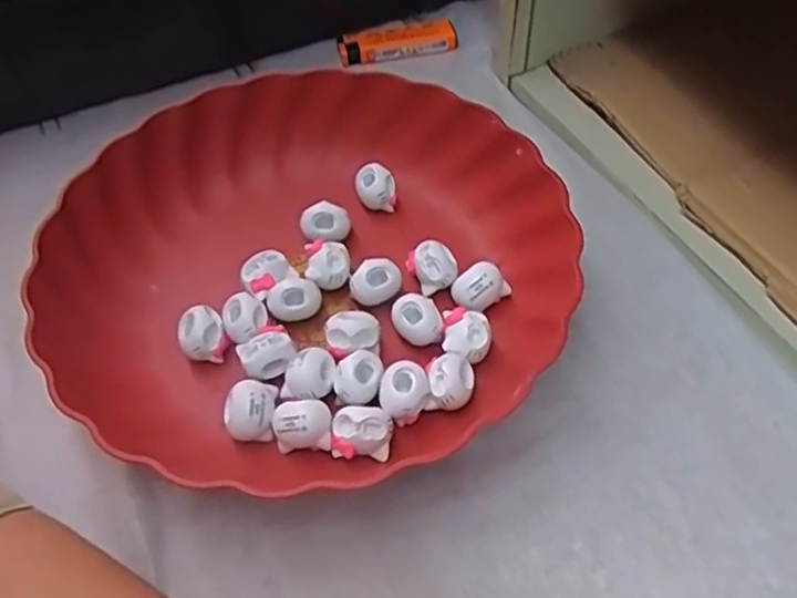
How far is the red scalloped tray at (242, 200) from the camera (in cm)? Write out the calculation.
Edges: (20, 288), (583, 288)
Real size ~ 27.8 cm
Size in pixels = 583 - 20 = 563 px
Focal length ~ 730 px
Depth = focal length * real size / size in pixels = 730 * 27.8 / 563 = 36.0 cm
